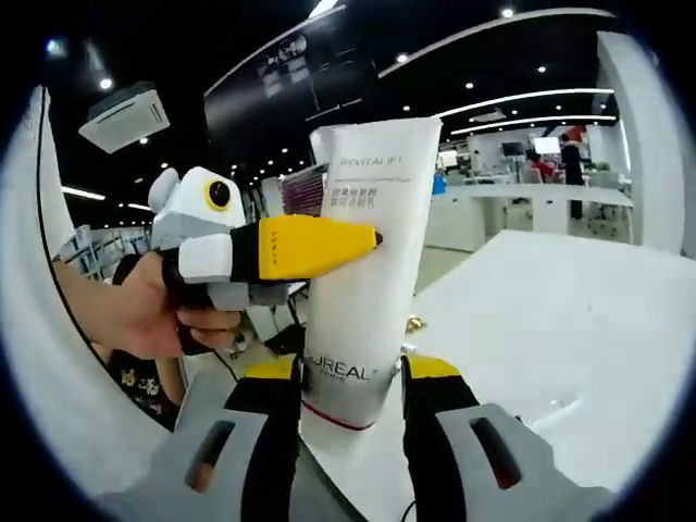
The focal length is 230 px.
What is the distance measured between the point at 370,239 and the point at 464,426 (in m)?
0.073

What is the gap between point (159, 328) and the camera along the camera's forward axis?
0.422 ft

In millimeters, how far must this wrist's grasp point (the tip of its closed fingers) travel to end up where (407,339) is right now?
382

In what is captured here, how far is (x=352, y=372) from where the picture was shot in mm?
92

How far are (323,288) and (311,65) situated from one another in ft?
2.032

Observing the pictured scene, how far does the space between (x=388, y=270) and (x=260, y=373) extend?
69 mm

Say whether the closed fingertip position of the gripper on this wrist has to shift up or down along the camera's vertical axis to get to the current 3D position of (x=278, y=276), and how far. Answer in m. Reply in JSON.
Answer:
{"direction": "up", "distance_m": 0.047}

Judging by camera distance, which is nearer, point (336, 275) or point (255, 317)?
point (336, 275)

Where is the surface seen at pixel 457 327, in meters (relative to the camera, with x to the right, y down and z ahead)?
(0.239, 0.159, 0.457)

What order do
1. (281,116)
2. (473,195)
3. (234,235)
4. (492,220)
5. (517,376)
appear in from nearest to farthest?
(234,235) < (517,376) < (281,116) < (473,195) < (492,220)

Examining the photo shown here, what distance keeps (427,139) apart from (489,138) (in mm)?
6490

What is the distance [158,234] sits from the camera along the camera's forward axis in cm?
12.5

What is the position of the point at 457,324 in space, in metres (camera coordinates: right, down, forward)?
(0.243, 0.155, 0.467)

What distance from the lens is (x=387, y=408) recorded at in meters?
0.311

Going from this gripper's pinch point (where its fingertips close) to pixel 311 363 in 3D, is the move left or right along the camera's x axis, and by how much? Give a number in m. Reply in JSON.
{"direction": "left", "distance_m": 0.029}

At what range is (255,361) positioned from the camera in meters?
1.588

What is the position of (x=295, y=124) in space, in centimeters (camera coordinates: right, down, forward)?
(-14.6, -35.3, 53.1)

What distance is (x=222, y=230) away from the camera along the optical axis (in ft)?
0.513

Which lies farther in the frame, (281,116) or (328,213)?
(281,116)

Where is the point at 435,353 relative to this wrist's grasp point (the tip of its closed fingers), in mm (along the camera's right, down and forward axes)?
(157, 136, 274)

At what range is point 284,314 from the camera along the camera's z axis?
1.874 meters

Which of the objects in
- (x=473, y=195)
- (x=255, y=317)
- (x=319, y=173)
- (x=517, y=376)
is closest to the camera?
(x=517, y=376)

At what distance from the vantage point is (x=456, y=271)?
71.3 cm

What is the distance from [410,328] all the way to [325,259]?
1.554 feet

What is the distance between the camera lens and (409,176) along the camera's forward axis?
92mm

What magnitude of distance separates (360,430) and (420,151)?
14.0cm

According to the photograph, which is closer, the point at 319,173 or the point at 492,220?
the point at 319,173
